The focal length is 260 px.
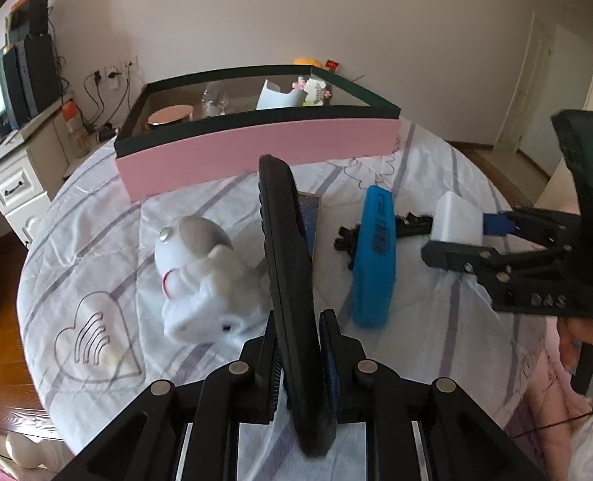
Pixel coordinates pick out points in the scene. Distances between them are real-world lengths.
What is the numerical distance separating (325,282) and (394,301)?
1.72 inches

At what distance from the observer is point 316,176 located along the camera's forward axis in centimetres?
22.7

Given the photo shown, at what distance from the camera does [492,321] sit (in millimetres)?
133

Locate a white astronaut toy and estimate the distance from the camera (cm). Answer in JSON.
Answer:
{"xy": [200, 277], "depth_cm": 10.1}

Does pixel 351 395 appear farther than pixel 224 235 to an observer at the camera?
No

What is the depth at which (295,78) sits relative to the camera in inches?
14.88

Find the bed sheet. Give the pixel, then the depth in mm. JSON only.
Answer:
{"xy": [430, 331], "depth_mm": 130}

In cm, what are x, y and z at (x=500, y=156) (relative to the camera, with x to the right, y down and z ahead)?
(245.1, -105.1, 227.1)

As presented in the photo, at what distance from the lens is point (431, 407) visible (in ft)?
0.177

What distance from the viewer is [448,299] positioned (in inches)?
5.76

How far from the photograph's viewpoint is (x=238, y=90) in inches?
14.17

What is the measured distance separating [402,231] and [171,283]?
157 mm

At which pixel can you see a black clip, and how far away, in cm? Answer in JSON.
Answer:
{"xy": [347, 244], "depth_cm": 16.9}

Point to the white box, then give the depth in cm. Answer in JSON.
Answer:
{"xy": [458, 223], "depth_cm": 15.8}

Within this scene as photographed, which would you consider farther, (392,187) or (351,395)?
(392,187)

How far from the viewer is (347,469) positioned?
3.13 inches

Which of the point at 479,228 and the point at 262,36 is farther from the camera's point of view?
the point at 262,36

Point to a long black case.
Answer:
(287, 269)

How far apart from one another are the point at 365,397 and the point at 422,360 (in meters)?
0.078

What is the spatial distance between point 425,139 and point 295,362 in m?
0.359

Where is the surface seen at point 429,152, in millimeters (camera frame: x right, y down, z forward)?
(172, -116, 291)

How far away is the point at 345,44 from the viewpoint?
3.738ft
